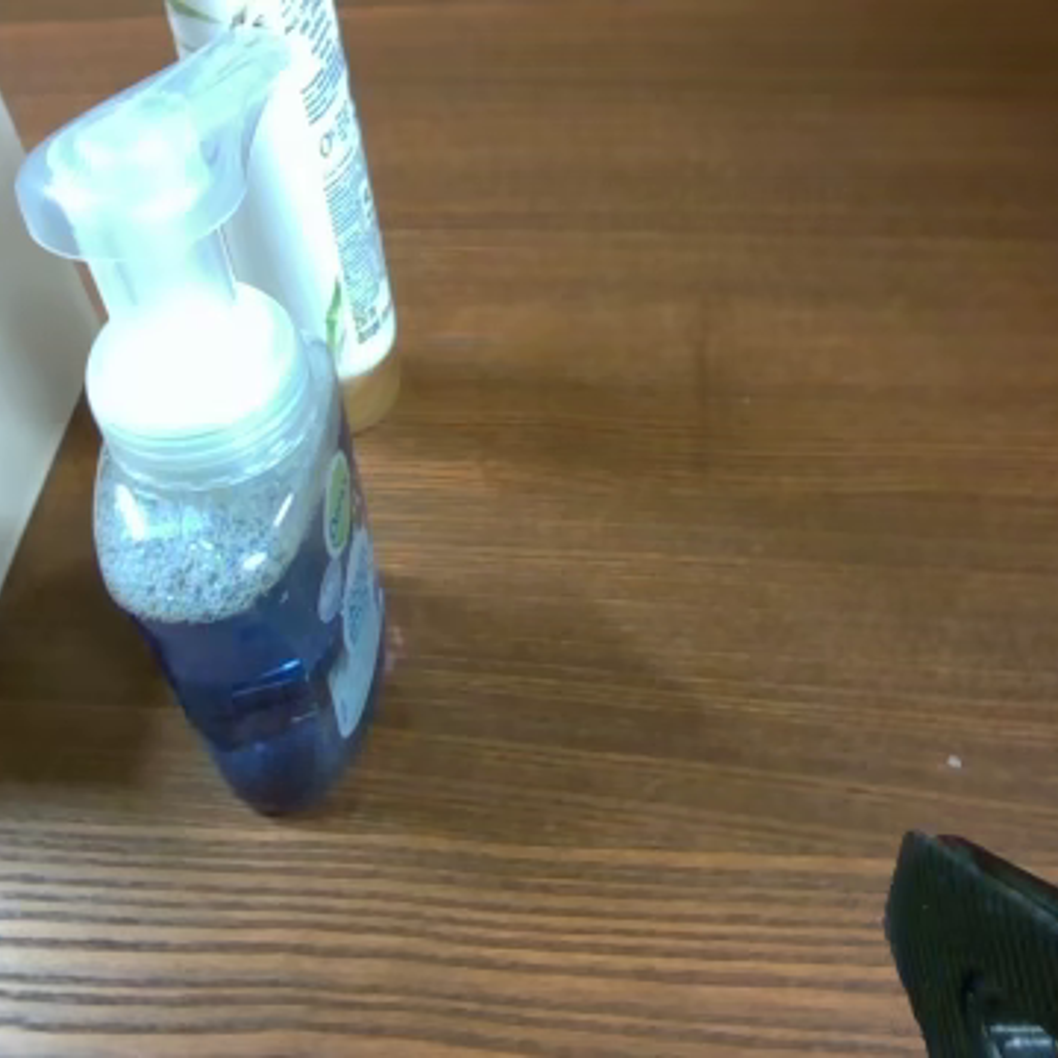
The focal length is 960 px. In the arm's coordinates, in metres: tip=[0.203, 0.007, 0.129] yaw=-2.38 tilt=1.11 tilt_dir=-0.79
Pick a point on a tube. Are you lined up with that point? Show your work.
Tube: pixel (327, 177)
Where the gripper would land, going straight down: below the picture
Gap right in the picture ≈ -0.039 m
Gap up in the picture ≈ 0.207 m
Picture right, in the arm's axes = (cos(yaw), sin(yaw)) = (cos(-2.38), sin(-2.38)) = (-0.724, -0.690)
Picture up, in the arm's axes = (-sin(yaw), cos(yaw)) = (0.690, -0.724)
Move = gap right × picture right + gap up × picture up = -0.039 × (-0.724, -0.690) + 0.207 × (0.690, -0.724) = (0.171, -0.123) m
Target = tip + move = (0.203, 0.007) + (0.171, -0.123) = (0.374, -0.116) m
Distance to move = √(0.171² + (-0.123)²) = 0.211 m
Lined up (within 0.02 m)? 0.211 ≥ 0.02, so no
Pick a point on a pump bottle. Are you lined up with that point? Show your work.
Pump bottle: pixel (233, 515)
Where the gripper would land, going straight down: below the picture
Gap right in the picture ≈ -0.043 m
Gap up in the picture ≈ 0.078 m
Picture right, in the arm's axes = (cos(yaw), sin(yaw)) = (cos(-2.38), sin(-2.38)) = (-0.724, -0.690)
Picture up, in the arm's axes = (-sin(yaw), cos(yaw)) = (0.690, -0.724)
Move = gap right × picture right + gap up × picture up = -0.043 × (-0.724, -0.690) + 0.078 × (0.690, -0.724) = (0.085, -0.027) m
Target = tip + move = (0.203, 0.007) + (0.085, -0.027) = (0.288, -0.020) m
Distance to move = √(0.085² + (-0.027)²) = 0.089 m
Lined up (within 0.02 m)? 0.089 ≥ 0.02, so no
